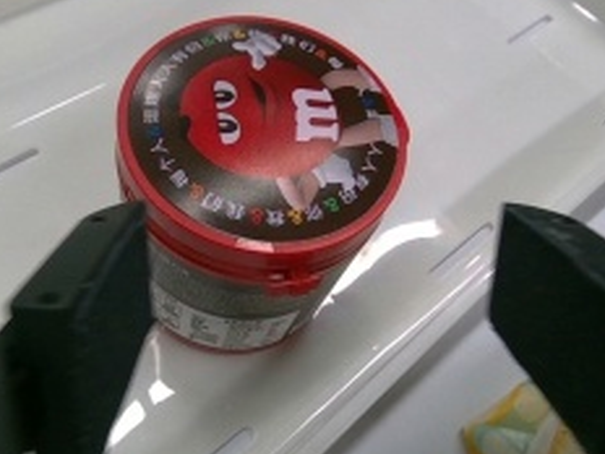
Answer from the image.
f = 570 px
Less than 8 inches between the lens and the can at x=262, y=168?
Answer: yep
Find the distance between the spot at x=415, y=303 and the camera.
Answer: By my estimate, the spot at x=415, y=303 is 7.7 inches from the camera.
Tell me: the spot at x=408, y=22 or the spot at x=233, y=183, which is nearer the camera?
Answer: From the camera's viewpoint, the closer of the spot at x=408, y=22 and the spot at x=233, y=183 is the spot at x=233, y=183.
